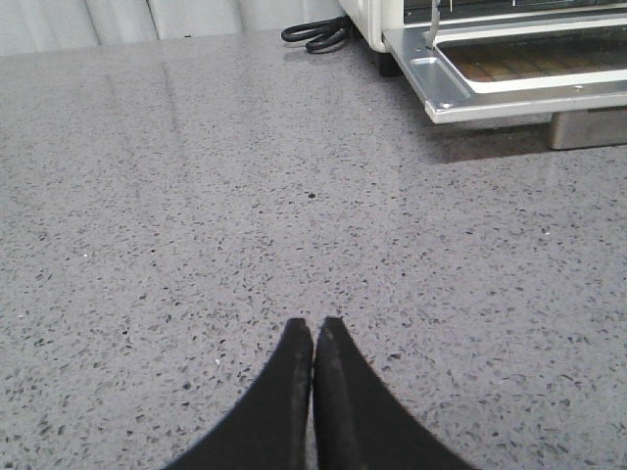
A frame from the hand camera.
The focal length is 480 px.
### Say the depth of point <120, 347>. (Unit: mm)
about 185 millimeters

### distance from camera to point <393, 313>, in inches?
about 7.4 inches

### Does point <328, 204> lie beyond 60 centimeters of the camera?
nope

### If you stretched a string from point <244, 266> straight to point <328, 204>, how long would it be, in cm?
about 6.2 centimeters

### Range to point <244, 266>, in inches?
about 8.6 inches

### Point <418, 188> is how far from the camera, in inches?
about 10.3 inches

